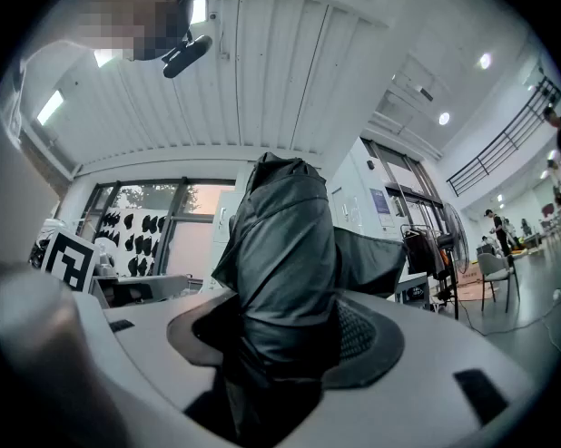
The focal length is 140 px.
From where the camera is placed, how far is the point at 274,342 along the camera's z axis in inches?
2.61

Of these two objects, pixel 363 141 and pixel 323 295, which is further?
pixel 363 141

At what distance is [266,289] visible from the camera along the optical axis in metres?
0.074

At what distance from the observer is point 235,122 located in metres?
1.481

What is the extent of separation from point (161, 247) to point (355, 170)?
3.219m

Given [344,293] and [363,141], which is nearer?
[344,293]

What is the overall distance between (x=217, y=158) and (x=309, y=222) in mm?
2130

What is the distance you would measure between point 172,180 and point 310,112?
2.341 m

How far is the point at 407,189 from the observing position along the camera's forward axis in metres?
2.556

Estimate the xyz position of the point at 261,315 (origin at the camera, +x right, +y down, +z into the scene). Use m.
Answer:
(-0.011, 0.054, 0.072)

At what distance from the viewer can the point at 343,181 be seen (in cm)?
198.6

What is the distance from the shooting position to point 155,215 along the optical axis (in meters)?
1.665

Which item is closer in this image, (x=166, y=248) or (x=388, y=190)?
(x=166, y=248)

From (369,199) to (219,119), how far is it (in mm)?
2408

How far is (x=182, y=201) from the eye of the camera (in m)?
1.860

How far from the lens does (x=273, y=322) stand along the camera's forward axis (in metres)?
0.069

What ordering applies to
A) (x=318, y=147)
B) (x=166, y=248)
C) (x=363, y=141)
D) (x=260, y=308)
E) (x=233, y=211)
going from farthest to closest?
(x=363, y=141) → (x=318, y=147) → (x=166, y=248) → (x=233, y=211) → (x=260, y=308)

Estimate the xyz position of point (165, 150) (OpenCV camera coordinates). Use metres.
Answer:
(-1.851, -1.163, 1.666)

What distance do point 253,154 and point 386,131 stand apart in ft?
14.334

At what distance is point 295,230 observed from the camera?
8.1 cm

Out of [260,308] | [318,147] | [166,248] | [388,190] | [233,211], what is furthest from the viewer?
[388,190]

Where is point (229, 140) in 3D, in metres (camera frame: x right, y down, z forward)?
(-0.741, -1.204, 1.720)

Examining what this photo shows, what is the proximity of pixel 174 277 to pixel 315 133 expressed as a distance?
6.790 feet
